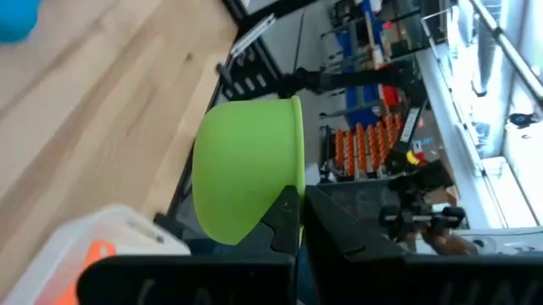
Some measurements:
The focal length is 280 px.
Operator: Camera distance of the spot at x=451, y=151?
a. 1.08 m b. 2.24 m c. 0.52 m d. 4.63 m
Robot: d.
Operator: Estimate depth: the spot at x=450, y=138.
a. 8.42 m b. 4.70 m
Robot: b.
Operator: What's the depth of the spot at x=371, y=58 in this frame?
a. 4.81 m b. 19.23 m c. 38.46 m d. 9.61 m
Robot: a.
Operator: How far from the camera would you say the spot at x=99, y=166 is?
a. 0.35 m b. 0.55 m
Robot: a.
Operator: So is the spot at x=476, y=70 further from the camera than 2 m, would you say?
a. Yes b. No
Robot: a.
